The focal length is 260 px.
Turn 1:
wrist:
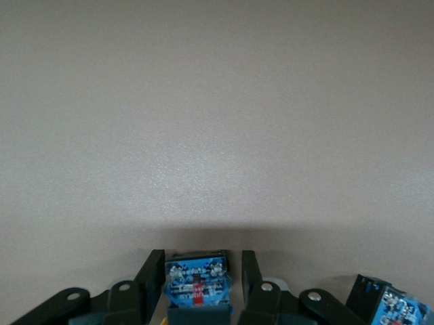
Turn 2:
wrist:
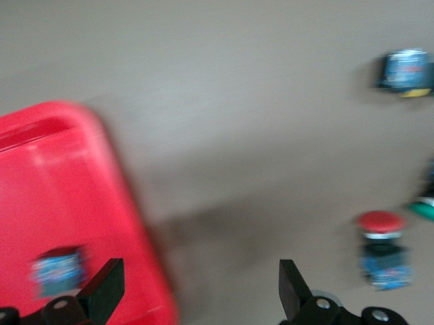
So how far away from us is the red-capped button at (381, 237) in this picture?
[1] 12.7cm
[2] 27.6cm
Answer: [2]
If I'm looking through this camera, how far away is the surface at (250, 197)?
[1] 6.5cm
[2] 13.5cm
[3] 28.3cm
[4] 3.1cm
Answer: [3]
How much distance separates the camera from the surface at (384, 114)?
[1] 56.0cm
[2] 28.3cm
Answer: [2]
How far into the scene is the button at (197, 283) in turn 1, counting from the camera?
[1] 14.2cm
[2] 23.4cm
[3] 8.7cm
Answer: [1]
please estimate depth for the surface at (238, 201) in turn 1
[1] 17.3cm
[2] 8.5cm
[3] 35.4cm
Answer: [1]
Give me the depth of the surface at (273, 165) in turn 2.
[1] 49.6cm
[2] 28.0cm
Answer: [2]
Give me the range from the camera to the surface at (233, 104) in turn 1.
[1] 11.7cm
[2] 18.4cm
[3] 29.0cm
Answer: [2]
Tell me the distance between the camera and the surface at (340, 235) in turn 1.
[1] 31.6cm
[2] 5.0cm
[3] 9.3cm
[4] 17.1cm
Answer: [4]
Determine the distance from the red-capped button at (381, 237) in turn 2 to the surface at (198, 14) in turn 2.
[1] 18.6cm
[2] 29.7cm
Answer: [2]
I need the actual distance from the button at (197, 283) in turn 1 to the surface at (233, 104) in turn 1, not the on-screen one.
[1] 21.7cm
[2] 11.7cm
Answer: [2]
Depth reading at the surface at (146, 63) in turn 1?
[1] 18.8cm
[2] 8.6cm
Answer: [1]
